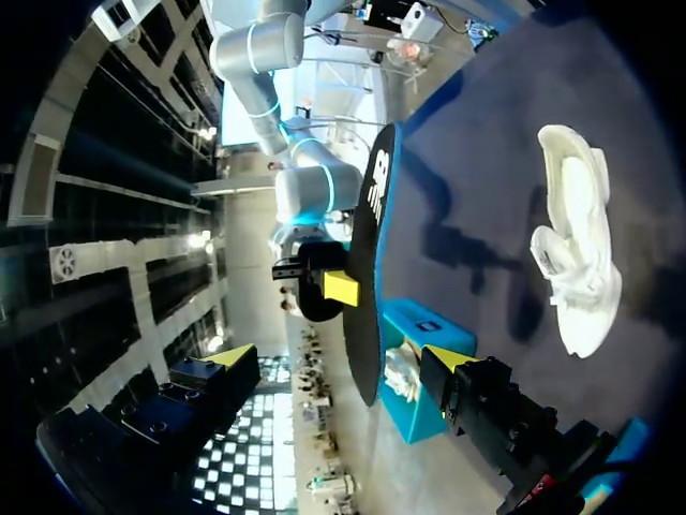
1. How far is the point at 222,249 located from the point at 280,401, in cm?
I'd say 560.2 cm.
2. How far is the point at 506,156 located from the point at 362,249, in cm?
I'd say 37.0 cm.
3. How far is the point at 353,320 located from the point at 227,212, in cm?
I'd say 764.8 cm.
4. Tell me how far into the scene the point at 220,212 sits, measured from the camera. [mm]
About 6634 mm.
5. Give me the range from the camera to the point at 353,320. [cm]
Close to 21.3 cm.
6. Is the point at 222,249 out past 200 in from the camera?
yes
